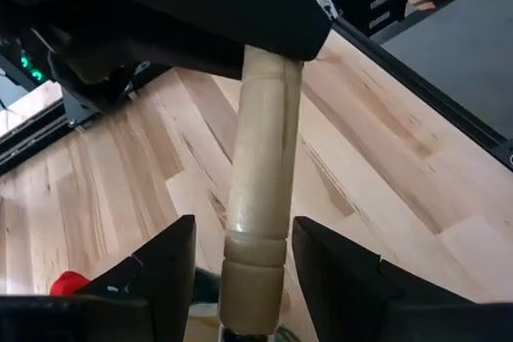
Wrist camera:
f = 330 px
Is the stiff wooden tool handle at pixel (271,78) at a distance of less than 0.1 meters from the tips of the gripper fingers? (yes/no)
Yes

